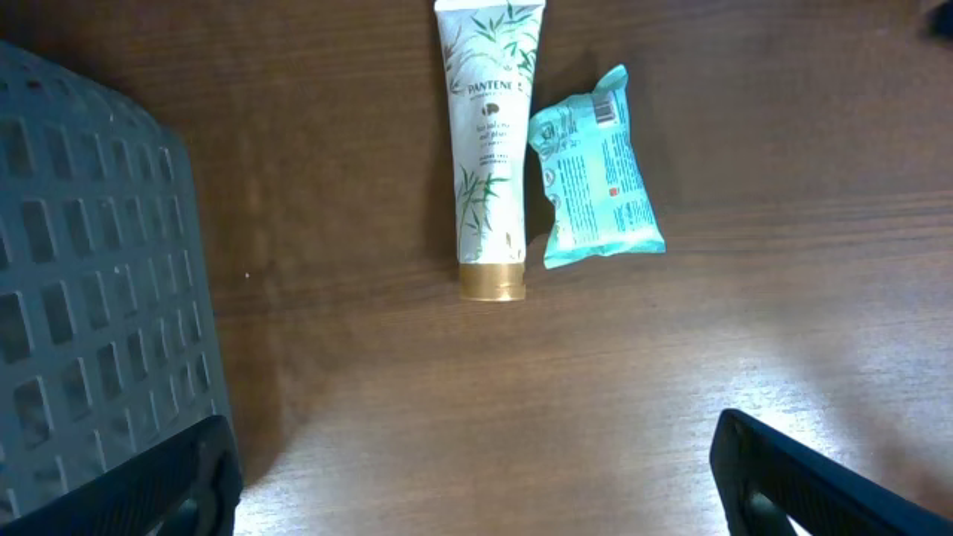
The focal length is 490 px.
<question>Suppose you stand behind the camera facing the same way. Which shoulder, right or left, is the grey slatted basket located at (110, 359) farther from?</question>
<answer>right</answer>
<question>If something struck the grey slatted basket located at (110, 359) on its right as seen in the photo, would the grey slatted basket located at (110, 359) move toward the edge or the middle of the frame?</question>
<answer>the edge</answer>
